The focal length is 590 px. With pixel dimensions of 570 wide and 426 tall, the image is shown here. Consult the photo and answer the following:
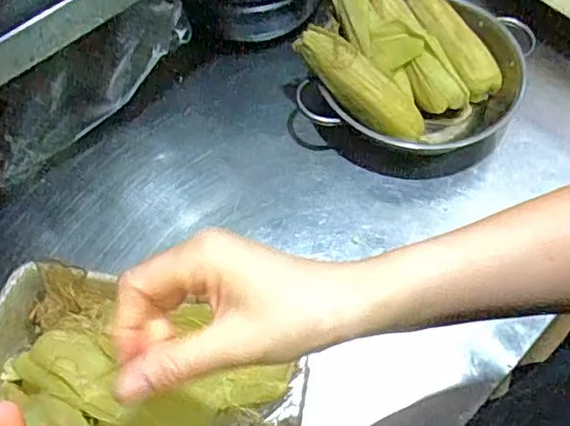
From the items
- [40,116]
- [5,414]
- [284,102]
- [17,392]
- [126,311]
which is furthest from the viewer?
[284,102]

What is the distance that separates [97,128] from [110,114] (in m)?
0.024

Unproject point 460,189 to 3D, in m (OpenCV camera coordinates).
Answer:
(0.230, -0.031, 0.762)

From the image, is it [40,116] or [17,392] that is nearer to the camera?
[17,392]

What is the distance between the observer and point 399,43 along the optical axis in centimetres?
77.1

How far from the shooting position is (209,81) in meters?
0.791

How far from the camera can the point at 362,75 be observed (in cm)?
72.2

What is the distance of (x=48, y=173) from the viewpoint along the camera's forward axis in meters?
0.750

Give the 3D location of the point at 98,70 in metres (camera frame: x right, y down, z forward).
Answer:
(-0.228, -0.175, 0.733)

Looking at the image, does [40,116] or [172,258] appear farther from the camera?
[40,116]

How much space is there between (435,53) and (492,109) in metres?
0.109

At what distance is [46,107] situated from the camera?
731mm

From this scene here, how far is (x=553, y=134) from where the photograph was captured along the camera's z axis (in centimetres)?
79.8

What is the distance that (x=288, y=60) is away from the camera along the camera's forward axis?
32.34 inches

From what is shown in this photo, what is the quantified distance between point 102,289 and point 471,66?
0.548m

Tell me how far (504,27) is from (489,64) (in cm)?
8.2

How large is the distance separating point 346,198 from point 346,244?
0.212ft

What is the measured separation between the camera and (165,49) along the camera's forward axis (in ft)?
2.480

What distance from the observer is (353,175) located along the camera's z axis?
759 millimetres

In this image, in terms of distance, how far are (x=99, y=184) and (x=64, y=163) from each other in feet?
0.158

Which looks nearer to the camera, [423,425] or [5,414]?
[5,414]

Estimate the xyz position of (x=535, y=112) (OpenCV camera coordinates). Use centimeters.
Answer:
(34.2, -13.8, 79.7)

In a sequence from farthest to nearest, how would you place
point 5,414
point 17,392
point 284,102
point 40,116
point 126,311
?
point 284,102 > point 40,116 > point 17,392 > point 126,311 > point 5,414
